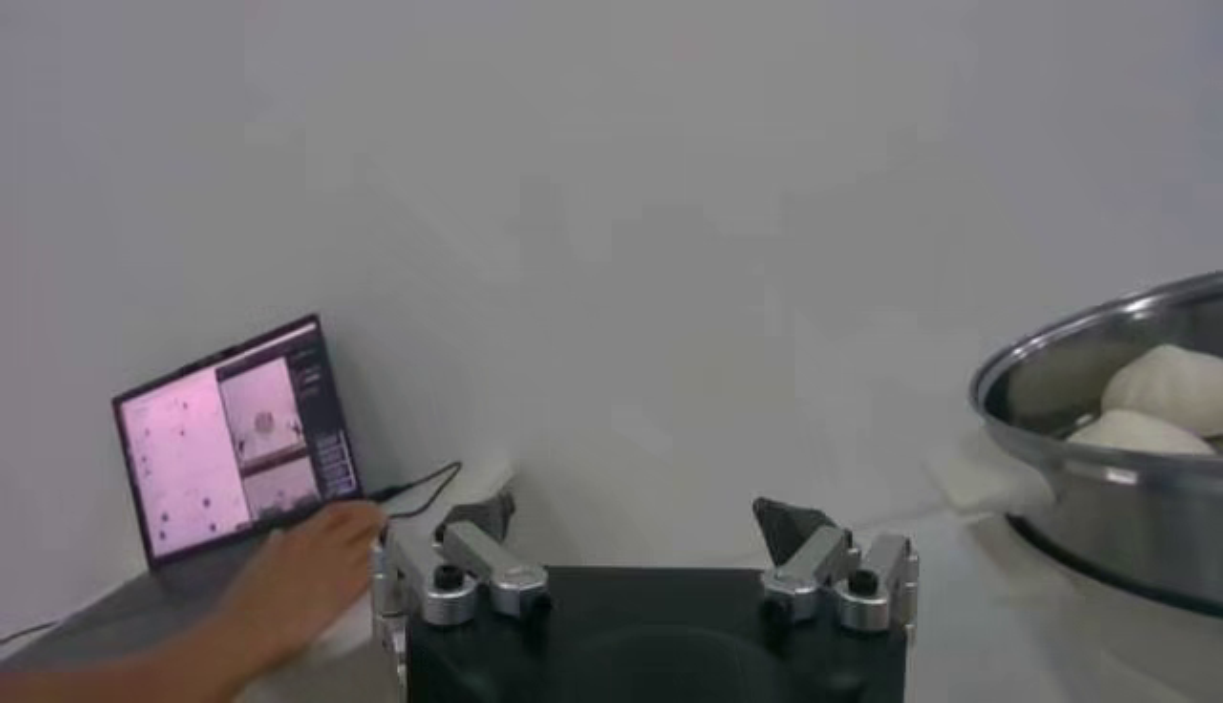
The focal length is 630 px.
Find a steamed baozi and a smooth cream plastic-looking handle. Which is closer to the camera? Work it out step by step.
Steamed baozi: at (1170, 386), depth ≈ 39.0 cm
Smooth cream plastic-looking handle: at (986, 482), depth ≈ 33.8 cm
Compare the depths: 33.8 < 39.0
Answer: smooth cream plastic-looking handle
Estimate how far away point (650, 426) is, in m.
0.737
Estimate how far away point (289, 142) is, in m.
0.777
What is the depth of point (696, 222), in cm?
68.6
